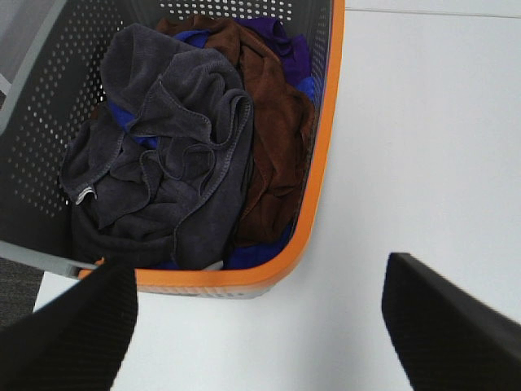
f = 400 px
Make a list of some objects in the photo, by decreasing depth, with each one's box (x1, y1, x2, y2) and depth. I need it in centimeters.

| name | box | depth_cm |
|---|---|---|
| purple cloth | [235, 17, 311, 87] | 52.2 |
| blue cloth | [296, 77, 314, 102] | 47.2 |
| blue cloth | [173, 30, 210, 48] | 45.0 |
| blue cloth | [108, 100, 158, 149] | 43.1 |
| brown cloth | [156, 15, 314, 246] | 41.4 |
| dark gray cloth | [60, 24, 253, 270] | 40.0 |
| gray laundry basket | [0, 0, 344, 297] | 39.7 |
| blue cloth | [224, 223, 293, 270] | 39.1 |
| blue cloth | [147, 260, 181, 270] | 38.4 |

